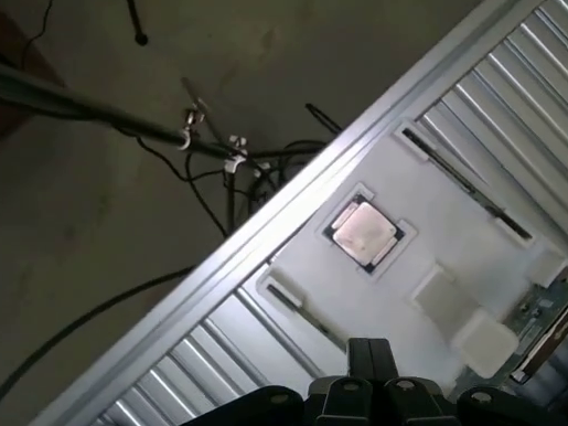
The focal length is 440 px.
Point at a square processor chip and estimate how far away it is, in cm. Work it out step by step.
Location: (361, 230)
Edge pixels: (341, 213), (386, 253)
Size in the image = sqrt((386 - 341)^2 + (253 - 213)^2) = 60 px
Physical size ≈ 5.0 cm
Distance from the camera = focal length * physical size / size in the image = 440 * 5.0 / 60 = 36.7 cm
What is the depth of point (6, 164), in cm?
125.4
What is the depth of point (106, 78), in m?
1.262
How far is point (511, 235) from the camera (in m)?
0.368
